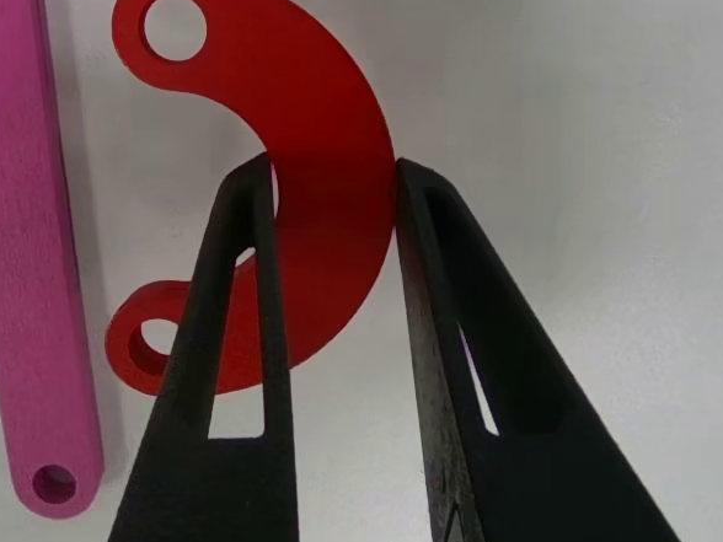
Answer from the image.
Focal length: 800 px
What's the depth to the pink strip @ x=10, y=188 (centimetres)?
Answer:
14.4 centimetres
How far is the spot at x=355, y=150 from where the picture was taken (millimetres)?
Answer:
128 millimetres
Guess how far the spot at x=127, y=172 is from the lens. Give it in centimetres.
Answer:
15.0 centimetres
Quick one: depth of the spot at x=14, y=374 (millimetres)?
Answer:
155 millimetres
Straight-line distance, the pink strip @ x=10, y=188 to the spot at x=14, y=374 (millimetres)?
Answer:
38 millimetres
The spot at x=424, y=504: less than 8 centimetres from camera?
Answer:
no
